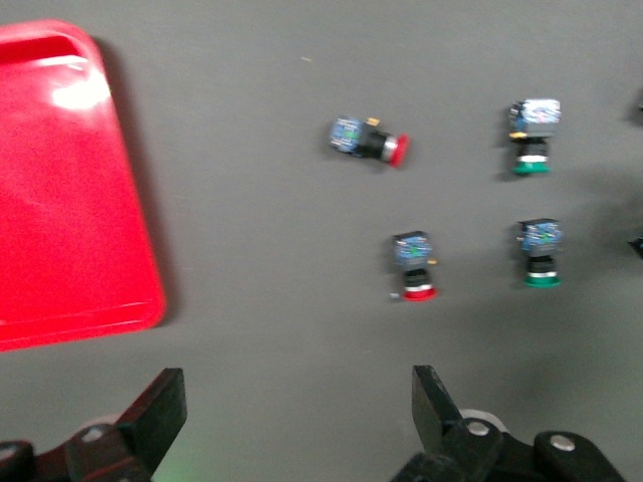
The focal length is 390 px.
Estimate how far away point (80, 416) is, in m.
0.509
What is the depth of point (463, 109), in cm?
43.4
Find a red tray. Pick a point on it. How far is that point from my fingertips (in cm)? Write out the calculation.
Where the fingertips would meet: at (300, 392), depth ≈ 16.4 cm
Red tray: at (78, 275), depth ≈ 46.8 cm
Ahead = object depth − fingertip depth = 46.8 − 16.4 = 30.4 cm
Right of the fingertips ≈ -28.8 cm
Down from the fingertips ≈ -2.5 cm
Distance = √(ahead² + right² + down²) = √(30.4² + (-28.8)² + (-2.5)²) = 42.0 cm
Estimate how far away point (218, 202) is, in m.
0.452
